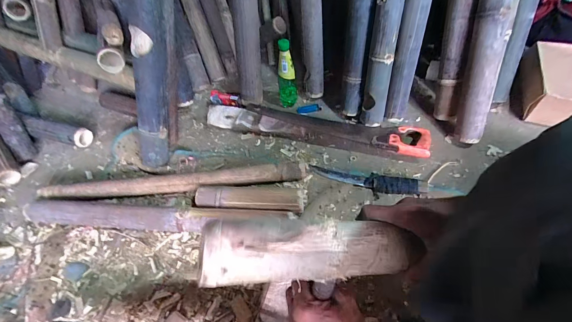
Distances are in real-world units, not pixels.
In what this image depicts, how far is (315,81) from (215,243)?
0.731 m

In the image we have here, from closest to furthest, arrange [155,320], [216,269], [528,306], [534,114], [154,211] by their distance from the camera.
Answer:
[528,306], [216,269], [155,320], [154,211], [534,114]

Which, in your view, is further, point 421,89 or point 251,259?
point 421,89

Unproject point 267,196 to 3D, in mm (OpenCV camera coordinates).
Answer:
(-43, 83, 668)

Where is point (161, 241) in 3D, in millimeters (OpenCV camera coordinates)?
(-295, 189, 683)

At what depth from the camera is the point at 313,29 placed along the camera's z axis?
0.857 meters

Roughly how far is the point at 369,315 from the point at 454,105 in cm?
57.7

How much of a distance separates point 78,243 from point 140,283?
0.200 meters

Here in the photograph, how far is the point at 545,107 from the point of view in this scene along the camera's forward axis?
0.798m

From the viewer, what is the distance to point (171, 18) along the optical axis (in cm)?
70.2

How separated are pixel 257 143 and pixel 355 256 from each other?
584 millimetres

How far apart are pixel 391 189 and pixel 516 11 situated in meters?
0.502

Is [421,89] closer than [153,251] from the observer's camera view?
No

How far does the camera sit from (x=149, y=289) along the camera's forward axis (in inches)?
24.38

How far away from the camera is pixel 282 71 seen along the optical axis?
0.823 m

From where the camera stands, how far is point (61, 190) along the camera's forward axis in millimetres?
738

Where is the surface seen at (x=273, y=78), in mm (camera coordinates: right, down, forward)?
(-46, -297, 1047)

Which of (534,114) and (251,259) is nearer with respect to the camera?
(251,259)

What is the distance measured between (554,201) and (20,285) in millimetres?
928

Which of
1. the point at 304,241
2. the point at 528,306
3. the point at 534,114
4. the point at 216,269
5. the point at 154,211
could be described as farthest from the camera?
the point at 534,114

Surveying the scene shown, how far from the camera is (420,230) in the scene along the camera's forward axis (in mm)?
333

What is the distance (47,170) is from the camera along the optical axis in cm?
85.5

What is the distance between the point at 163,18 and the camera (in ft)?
2.202
